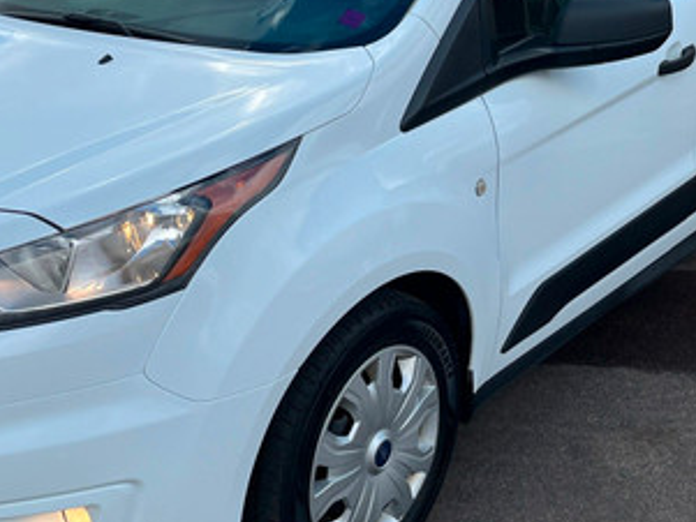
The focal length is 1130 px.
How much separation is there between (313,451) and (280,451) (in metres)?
0.11

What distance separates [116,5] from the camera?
3.00m

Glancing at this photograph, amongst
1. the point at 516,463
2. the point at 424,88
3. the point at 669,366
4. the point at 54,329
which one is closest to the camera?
the point at 54,329

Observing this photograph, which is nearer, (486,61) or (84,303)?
(84,303)

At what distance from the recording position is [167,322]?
2.14m

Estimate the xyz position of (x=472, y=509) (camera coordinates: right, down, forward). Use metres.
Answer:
(0.33, 0.67, 3.17)

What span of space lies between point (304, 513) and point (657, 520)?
44.3 inches

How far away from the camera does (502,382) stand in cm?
316

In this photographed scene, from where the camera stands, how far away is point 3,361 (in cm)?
206

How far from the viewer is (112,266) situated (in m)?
2.14

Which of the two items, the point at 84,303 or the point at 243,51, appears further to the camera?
the point at 243,51

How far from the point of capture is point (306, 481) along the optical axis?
8.16 feet

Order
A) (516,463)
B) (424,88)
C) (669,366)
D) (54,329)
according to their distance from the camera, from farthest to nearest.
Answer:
(669,366), (516,463), (424,88), (54,329)

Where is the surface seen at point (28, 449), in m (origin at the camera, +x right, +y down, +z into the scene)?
(-0.59, 0.35, 2.10)

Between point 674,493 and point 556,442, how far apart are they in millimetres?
377

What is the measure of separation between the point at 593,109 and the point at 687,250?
3.61ft

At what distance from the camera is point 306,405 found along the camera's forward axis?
239 cm

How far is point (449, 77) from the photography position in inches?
105

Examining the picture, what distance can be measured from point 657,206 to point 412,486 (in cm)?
131

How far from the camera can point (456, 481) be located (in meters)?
3.28

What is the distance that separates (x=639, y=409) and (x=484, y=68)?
4.85 feet

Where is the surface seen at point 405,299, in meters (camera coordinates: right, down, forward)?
(0.13, 0.09, 2.61)
